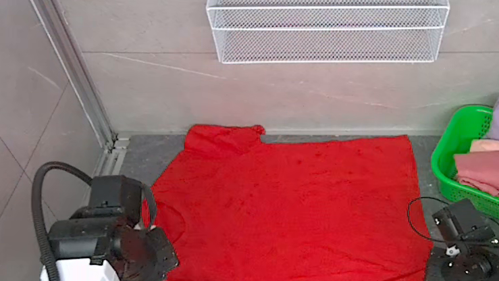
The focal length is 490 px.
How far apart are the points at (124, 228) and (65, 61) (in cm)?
67.1
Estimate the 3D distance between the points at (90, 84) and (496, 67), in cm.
92.8
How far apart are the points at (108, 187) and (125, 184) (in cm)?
2.7
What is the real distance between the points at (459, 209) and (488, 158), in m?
0.394
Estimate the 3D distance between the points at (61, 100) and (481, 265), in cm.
92.1
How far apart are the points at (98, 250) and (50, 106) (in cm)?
67.5
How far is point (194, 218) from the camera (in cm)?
107.2
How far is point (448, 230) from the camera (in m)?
0.749
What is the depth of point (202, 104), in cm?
117.6
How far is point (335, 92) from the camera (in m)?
1.168
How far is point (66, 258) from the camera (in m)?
0.500
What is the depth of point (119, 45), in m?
1.073
